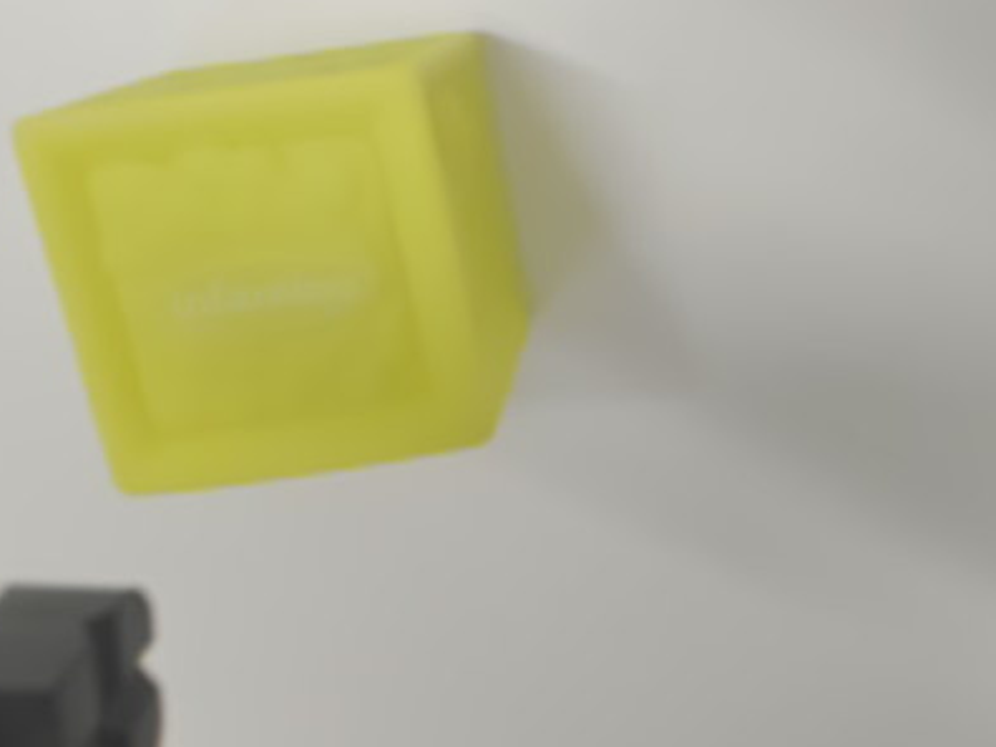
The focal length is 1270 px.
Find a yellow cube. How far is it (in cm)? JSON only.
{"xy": [280, 240], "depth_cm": 17.4}
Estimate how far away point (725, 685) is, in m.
0.250
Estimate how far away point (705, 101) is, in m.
0.219
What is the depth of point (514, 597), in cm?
24.5
